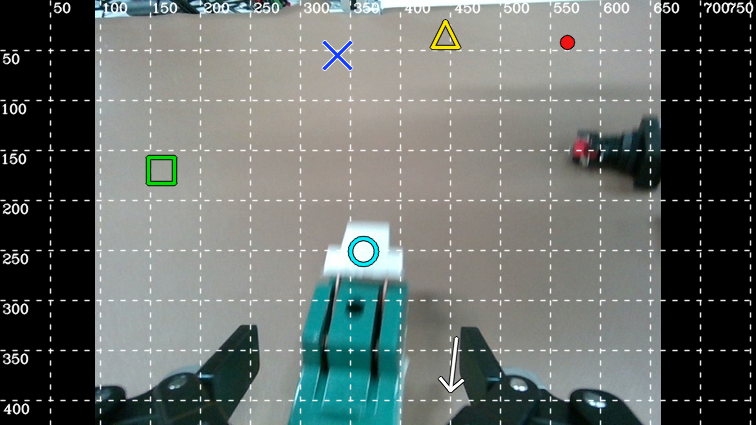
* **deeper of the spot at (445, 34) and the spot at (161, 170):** spot at (445, 34)
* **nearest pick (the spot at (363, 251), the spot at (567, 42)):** spot at (363, 251)
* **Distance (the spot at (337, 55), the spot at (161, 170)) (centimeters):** 26
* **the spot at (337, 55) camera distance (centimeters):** 44
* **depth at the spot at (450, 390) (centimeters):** 17
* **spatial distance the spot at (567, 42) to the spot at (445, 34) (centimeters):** 16
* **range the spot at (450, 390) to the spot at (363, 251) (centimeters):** 8
